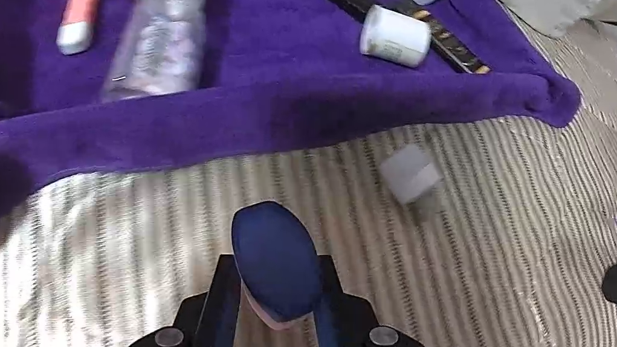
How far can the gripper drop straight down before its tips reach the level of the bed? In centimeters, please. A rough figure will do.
2 centimetres
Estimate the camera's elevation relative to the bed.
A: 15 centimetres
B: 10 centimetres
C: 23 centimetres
A: 15 centimetres
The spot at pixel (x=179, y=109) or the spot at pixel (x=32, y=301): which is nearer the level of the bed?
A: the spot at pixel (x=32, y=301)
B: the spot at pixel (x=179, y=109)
A: the spot at pixel (x=32, y=301)
